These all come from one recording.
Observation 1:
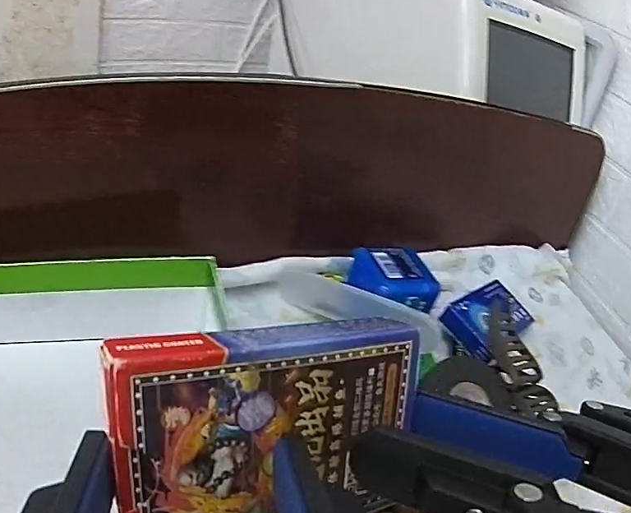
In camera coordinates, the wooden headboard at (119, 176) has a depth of 30 cm.
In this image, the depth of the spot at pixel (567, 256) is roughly 58 cm.
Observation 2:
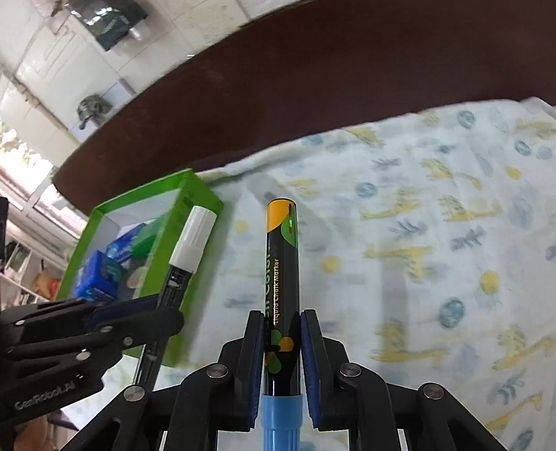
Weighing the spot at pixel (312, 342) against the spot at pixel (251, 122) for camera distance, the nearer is the spot at pixel (312, 342).
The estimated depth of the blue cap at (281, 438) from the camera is 9 cm.
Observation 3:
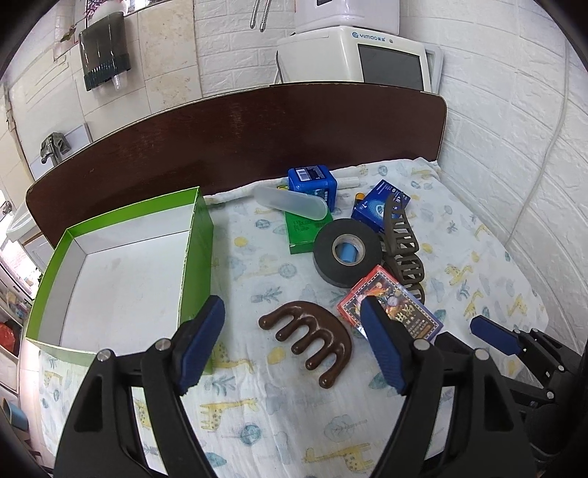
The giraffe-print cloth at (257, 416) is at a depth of 14 cm.
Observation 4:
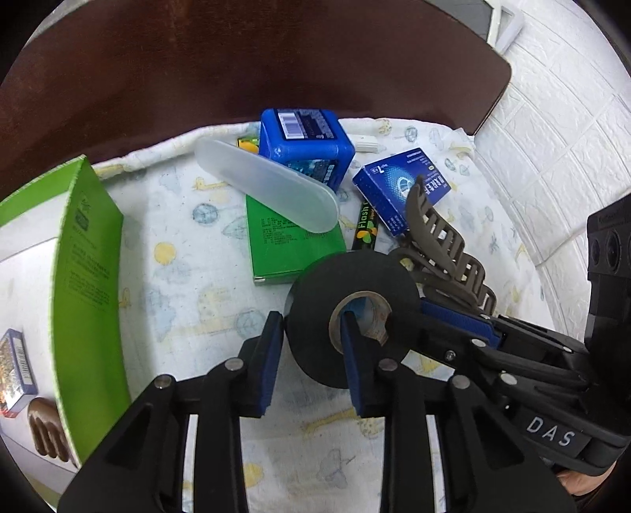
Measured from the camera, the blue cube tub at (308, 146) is 14 cm away.
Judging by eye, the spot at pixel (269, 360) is 8 cm from the camera.
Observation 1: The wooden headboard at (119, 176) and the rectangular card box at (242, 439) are 23 cm apart.
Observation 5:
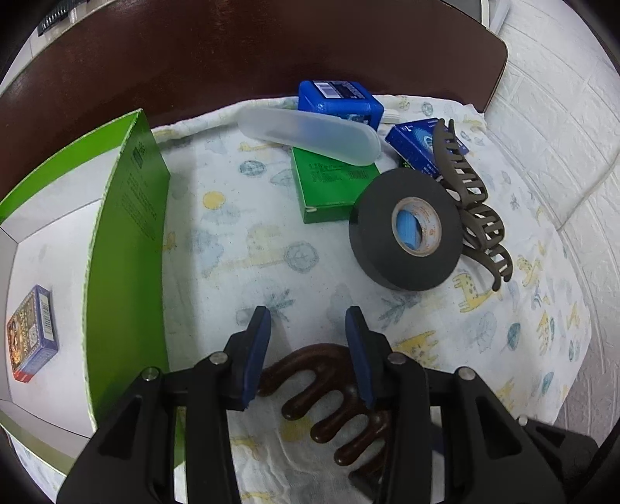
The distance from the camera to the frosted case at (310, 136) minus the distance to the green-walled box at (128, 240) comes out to 6 cm.
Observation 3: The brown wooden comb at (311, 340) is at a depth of 19 cm.
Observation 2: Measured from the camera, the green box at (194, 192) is 31 cm away.
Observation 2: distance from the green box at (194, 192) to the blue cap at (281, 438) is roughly 27 cm
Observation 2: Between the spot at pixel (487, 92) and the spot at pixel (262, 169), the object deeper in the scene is the spot at pixel (262, 169).
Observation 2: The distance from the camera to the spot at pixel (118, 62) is 67 cm.
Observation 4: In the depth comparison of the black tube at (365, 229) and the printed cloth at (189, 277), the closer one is the printed cloth.
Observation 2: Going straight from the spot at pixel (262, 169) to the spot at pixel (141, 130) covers 17 cm.
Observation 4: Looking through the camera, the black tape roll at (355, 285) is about 11 cm away.
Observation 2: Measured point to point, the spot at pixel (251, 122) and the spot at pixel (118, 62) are 76 cm apart.
